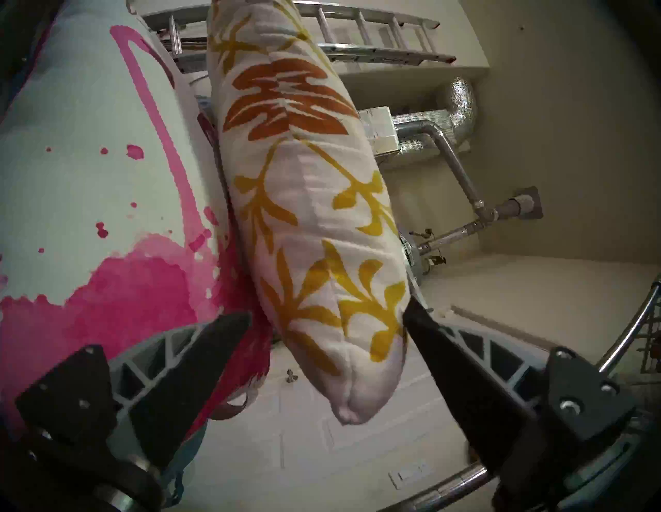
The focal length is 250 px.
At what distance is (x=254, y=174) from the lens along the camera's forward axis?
142 mm

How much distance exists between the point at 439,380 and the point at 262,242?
106mm

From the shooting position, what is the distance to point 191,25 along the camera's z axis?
134.0 cm

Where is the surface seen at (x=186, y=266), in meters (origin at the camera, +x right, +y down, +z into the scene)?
(-0.065, 0.008, 0.113)

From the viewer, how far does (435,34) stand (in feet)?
5.652

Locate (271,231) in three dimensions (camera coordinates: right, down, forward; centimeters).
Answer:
(-3.0, -1.0, 13.4)

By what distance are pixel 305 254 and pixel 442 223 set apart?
2.822 m

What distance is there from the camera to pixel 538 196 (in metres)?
1.873

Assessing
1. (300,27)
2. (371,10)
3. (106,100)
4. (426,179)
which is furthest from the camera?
(426,179)

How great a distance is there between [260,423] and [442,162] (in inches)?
110.51

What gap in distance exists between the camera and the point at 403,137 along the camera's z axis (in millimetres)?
1892

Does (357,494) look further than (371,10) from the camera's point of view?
No

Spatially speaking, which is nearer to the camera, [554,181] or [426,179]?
[554,181]

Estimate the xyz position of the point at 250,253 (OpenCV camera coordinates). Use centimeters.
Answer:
(-4.6, 0.2, 15.0)

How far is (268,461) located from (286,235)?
1.112 metres

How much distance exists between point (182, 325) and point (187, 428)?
0.154ft

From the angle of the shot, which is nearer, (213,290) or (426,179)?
(213,290)

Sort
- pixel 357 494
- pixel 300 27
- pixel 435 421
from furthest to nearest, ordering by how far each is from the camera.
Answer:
pixel 435 421, pixel 357 494, pixel 300 27

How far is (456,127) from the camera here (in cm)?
206.2

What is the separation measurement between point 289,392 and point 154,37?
1500mm

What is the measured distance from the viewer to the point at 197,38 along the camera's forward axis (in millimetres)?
1319

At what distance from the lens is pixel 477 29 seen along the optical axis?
1.784 m

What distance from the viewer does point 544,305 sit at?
4.223ft
